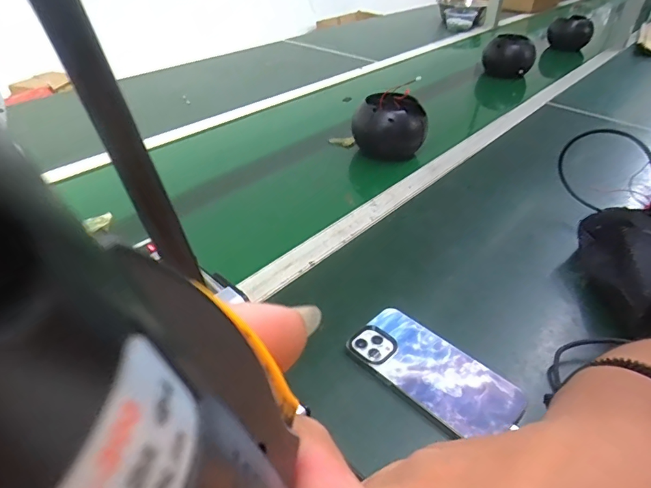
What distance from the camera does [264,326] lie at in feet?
0.26

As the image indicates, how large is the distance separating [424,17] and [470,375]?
1461 mm

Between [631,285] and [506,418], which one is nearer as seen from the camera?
[506,418]

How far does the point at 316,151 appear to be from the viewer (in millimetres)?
866

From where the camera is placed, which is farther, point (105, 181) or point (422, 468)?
point (105, 181)

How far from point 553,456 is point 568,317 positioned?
13.94 inches

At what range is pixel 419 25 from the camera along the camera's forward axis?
157.4 centimetres

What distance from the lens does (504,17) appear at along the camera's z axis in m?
1.55

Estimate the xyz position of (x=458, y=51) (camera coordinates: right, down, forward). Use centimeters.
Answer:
(45.2, -65.3, 151.5)

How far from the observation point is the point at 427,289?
20.88 inches

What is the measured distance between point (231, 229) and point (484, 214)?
0.55 meters

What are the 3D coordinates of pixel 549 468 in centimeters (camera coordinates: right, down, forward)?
(9.0, 9.1, 18.0)

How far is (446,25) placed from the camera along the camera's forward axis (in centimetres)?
150.3

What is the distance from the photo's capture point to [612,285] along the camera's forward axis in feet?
1.58

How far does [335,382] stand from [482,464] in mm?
242

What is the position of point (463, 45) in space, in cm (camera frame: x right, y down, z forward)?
(45.8, -65.9, 148.4)

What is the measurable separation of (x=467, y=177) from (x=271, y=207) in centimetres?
42.6

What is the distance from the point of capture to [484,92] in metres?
1.16

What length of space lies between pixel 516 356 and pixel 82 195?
0.92m

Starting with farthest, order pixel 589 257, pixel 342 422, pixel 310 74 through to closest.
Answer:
pixel 310 74, pixel 589 257, pixel 342 422

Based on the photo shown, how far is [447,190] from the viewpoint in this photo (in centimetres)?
69.8

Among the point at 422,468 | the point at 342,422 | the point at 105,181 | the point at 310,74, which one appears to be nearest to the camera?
the point at 422,468
